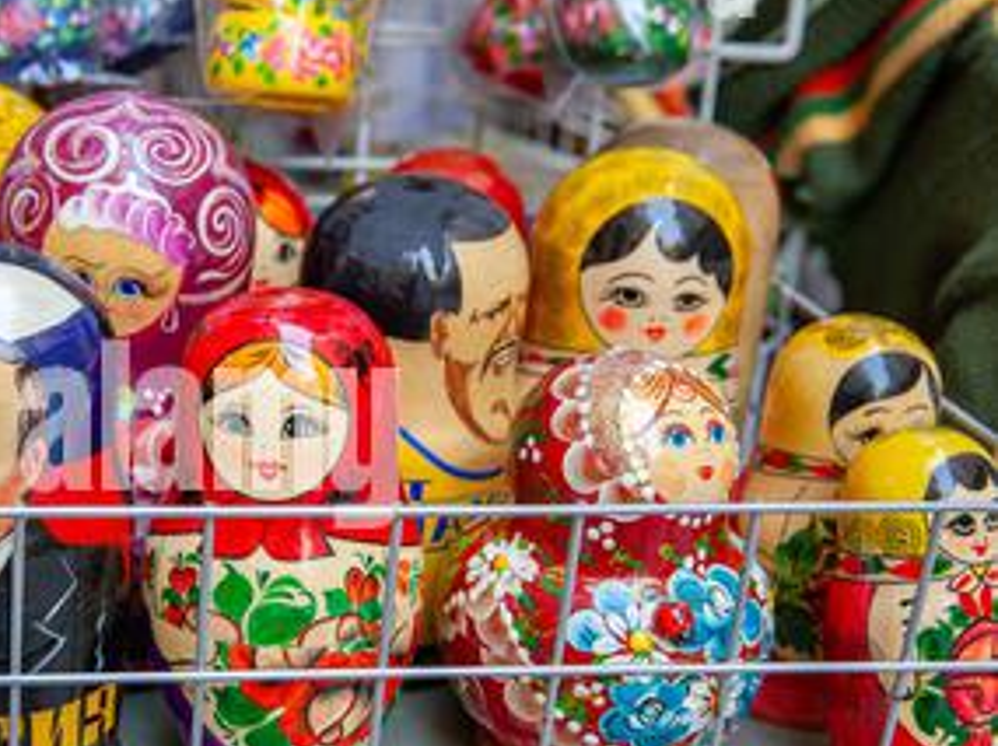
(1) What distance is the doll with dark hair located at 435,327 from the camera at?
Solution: 84.8 cm.
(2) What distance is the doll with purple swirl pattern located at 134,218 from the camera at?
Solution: 84.1 cm.
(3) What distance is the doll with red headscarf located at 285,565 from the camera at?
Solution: 78.5 cm.
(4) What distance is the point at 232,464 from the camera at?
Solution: 78.1 cm.
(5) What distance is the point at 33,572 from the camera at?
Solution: 77.0 cm.
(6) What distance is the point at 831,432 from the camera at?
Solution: 85.6 cm.
